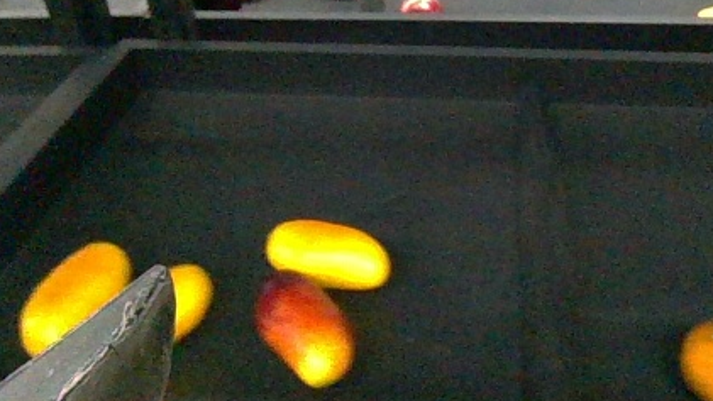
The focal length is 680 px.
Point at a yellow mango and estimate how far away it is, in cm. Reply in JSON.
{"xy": [327, 252], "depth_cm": 63.0}
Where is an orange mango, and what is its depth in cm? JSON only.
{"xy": [73, 295], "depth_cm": 58.3}
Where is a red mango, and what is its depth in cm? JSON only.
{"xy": [303, 325], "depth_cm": 54.0}
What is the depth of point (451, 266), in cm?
66.3
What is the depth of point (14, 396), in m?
0.07
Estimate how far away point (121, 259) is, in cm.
63.9
